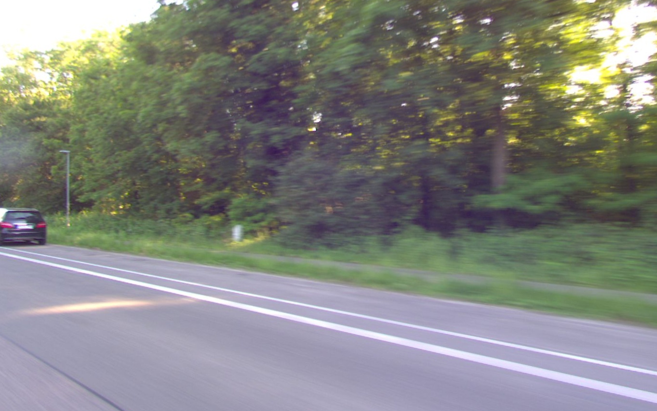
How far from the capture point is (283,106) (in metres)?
20.7

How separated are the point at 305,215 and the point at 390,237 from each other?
340 centimetres

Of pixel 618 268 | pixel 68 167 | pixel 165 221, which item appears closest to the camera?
pixel 618 268

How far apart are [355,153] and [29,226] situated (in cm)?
1420

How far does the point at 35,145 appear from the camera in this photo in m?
37.2

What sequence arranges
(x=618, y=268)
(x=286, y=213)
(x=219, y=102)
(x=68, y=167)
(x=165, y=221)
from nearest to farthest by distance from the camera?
(x=618, y=268) < (x=286, y=213) < (x=219, y=102) < (x=165, y=221) < (x=68, y=167)

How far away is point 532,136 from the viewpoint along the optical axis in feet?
49.4

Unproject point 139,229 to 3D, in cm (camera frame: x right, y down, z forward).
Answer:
(-1033, 123, 2657)

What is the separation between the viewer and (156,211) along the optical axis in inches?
1028

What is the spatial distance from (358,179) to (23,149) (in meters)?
32.4

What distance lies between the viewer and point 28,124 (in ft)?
126

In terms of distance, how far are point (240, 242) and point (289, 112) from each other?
5766mm

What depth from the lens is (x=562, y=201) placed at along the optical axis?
42.9 feet

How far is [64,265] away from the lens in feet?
43.7

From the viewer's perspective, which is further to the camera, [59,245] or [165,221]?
[165,221]

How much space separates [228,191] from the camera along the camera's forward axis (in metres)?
22.7

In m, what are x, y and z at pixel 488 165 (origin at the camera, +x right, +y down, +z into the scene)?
(5.64, -1.38, 16.74)

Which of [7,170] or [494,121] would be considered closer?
[494,121]

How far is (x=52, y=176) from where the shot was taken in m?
39.5

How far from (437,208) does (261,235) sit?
737cm

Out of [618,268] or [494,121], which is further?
[494,121]

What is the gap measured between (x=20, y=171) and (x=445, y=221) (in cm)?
3597

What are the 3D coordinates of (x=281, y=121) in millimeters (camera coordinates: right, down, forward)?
(-2029, -3557, 20793)
